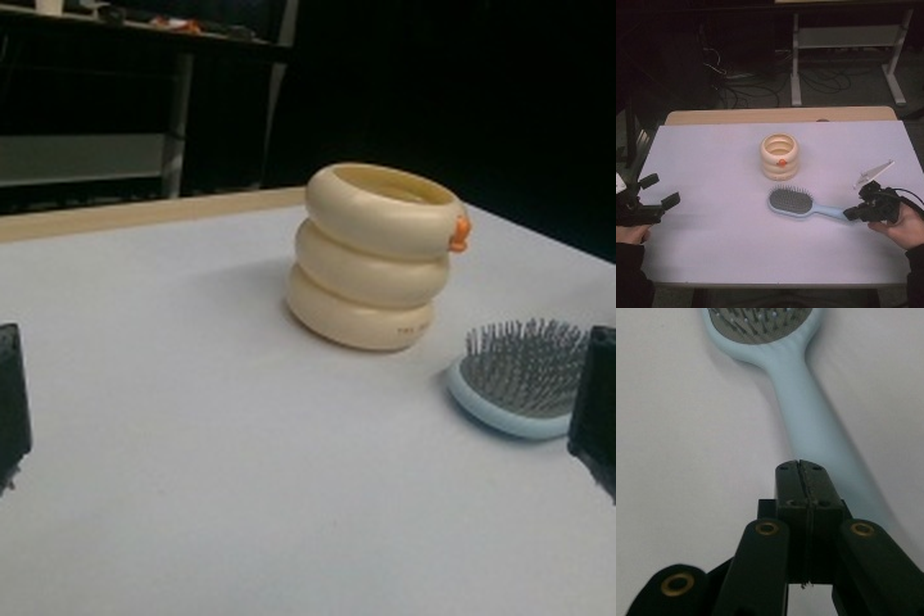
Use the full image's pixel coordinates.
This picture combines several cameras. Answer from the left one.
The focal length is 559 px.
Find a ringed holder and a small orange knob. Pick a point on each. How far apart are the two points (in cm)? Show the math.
Ringed holder: pixel (373, 257), depth ≈ 33.0 cm
Small orange knob: pixel (463, 232), depth ≈ 33.0 cm
Difference in the image plane ≈ 5.6 cm
Depth difference = 33.0 - 33.0 = 0.0 cm
Straight-line distance = sqrt(difference in the image plane^2 + depth difference^2) = sqrt(5.6^2 + 0.0^2) = 5.6 cm
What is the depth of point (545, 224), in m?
1.33
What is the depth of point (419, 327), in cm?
36.1
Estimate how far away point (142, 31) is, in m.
1.16
